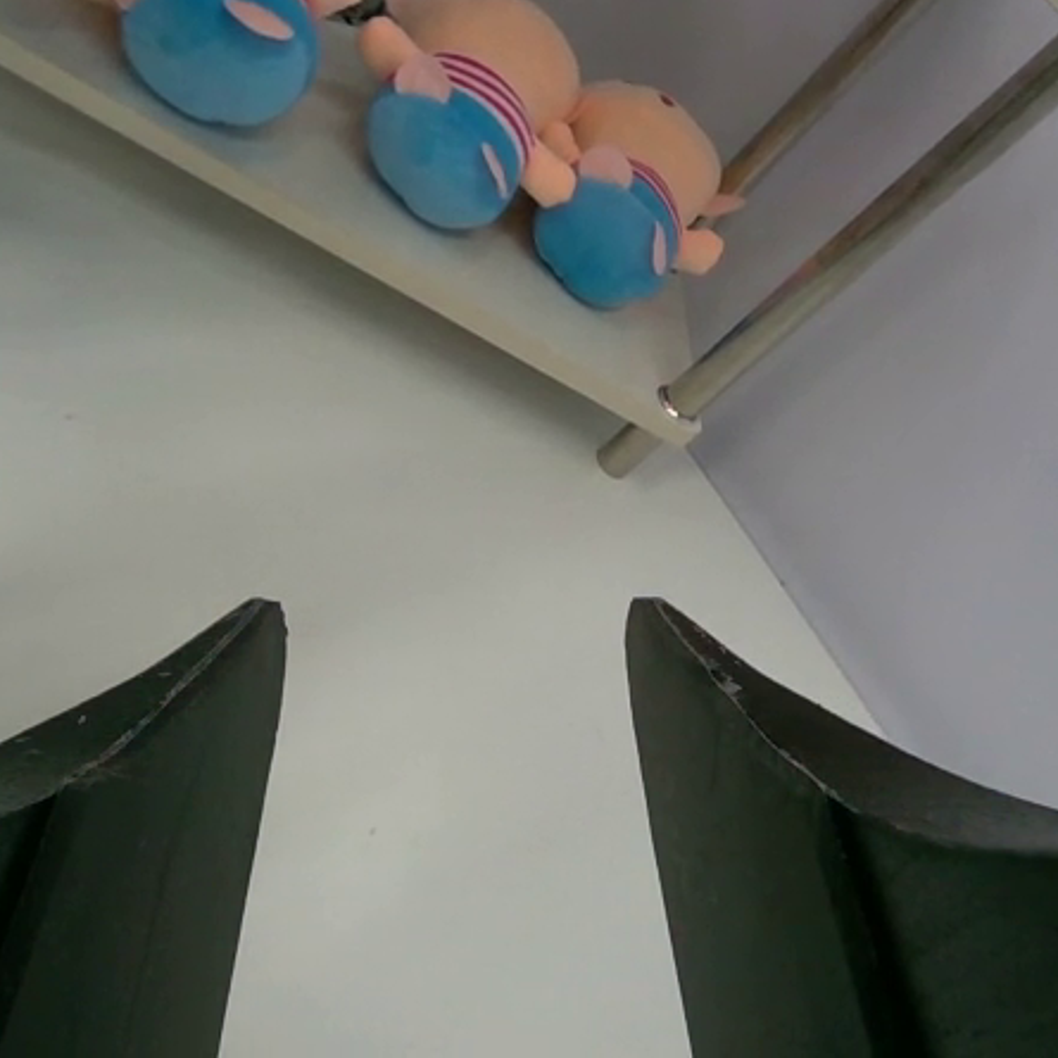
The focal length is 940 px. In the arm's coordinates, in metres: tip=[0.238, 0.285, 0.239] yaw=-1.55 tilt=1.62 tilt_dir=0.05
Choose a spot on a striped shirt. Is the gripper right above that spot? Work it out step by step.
Striped shirt: pixel (469, 72)
Going straight down, the gripper lands at: (57, 978)
Gap right in the image ≈ 0.048 m
Gap up in the image ≈ 0.421 m
Image right, in the arm's axes = (cos(yaw), sin(yaw)) = (cos(-1.55), sin(-1.55)) = (0.021, -1.000)
Image up, in the arm's axes = (-sin(yaw), cos(yaw)) = (1.000, 0.021)
Move = gap right × image right + gap up × image up = 0.048 × (0.021, -1.000) + 0.421 × (1.000, 0.021) = (0.422, -0.039) m
Goal = tip + move = (0.238, 0.285) + (0.422, -0.039) = (0.660, 0.246) m
Distance to move = √(0.422² + (-0.039)²) = 0.424 m
Lined up (within 0.02 m)? 0.424 ≥ 0.02, so no
